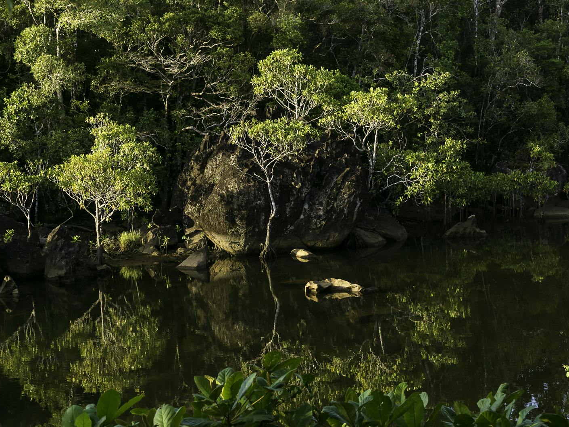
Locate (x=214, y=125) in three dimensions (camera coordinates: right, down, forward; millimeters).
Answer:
(-3631, -4588, 27435)

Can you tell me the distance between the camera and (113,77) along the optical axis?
26324 mm

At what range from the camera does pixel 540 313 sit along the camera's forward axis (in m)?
13.2

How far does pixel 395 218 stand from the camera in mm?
30985

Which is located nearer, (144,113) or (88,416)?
(88,416)

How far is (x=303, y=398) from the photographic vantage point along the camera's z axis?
8.90 m

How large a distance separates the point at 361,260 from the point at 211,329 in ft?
32.6

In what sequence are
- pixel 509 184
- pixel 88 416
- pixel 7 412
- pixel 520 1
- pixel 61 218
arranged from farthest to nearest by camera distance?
pixel 520 1, pixel 509 184, pixel 61 218, pixel 7 412, pixel 88 416

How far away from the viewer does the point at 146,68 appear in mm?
26060

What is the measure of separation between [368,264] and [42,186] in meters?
14.9

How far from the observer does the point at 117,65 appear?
2604 cm

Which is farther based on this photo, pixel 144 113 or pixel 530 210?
pixel 530 210

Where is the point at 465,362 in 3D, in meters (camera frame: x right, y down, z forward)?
(3.52, 2.89, 10.21)

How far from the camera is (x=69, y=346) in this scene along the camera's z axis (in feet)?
40.2

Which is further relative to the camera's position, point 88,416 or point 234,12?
point 234,12

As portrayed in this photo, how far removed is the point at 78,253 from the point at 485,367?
14839 millimetres

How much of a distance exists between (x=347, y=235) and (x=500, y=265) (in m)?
7.76

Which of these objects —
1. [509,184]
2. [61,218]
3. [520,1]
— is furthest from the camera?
[520,1]

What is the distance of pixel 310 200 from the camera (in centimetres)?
2479

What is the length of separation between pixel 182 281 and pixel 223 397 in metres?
16.5

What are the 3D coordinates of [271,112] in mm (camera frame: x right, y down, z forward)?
(-656, -5132, 26849)

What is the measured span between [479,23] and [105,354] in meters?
39.2

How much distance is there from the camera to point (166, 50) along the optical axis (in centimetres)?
2954
